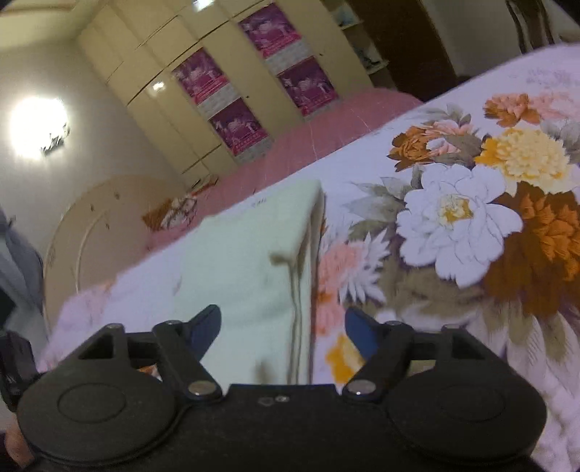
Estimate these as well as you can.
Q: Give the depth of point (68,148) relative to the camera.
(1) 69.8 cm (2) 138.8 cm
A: (2)
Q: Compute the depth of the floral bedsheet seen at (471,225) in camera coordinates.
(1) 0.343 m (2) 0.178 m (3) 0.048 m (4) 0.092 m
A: (2)
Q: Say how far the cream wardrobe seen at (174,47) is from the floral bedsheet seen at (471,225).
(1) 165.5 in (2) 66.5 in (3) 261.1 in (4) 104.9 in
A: (4)
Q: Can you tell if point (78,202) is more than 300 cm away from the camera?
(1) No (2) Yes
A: (1)
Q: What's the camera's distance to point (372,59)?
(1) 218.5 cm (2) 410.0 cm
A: (1)
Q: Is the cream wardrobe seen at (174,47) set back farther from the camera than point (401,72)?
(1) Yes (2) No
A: (2)
